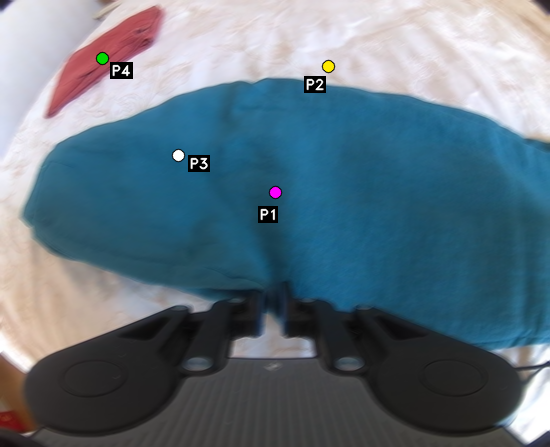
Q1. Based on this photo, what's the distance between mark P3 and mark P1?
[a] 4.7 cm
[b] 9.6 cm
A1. b

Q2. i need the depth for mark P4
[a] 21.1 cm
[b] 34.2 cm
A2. b

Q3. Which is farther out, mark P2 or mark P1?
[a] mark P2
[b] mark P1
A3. a

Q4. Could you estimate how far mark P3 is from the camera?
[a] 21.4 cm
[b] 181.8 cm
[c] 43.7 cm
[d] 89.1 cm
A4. a

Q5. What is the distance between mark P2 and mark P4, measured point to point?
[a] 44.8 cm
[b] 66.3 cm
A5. a

